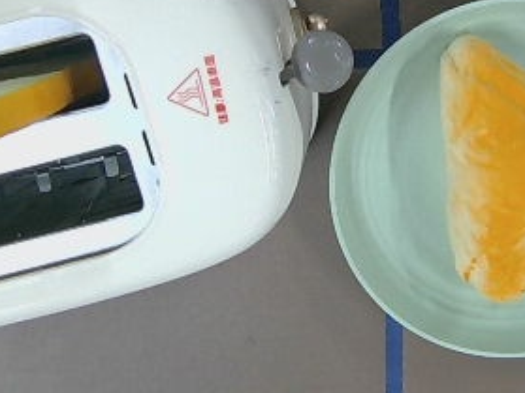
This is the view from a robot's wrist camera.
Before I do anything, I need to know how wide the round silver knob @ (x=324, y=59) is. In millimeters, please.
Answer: 24 mm
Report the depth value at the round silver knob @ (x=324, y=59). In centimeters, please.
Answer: 32.9 cm
